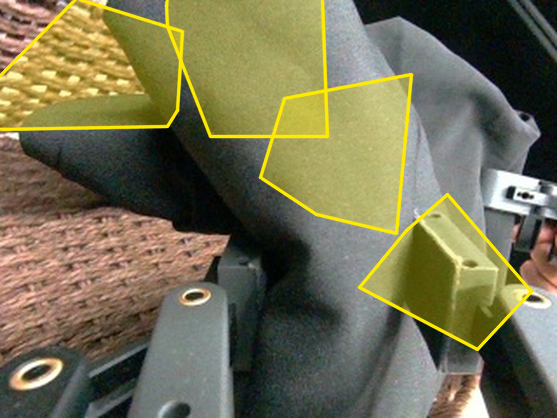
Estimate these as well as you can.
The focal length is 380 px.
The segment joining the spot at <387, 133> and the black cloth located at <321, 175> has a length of 0.017 m.
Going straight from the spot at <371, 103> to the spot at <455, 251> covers 0.035 m.
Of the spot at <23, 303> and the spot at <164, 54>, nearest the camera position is the spot at <164, 54>.
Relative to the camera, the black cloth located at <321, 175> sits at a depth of 0.076 m.
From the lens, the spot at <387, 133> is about 0.079 m away.
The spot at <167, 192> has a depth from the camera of 0.107 m.
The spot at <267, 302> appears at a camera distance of 0.083 m.
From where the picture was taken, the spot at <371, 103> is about 0.077 m away.
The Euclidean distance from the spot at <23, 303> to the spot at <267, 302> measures 0.178 m.
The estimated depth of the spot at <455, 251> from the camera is 0.074 m.
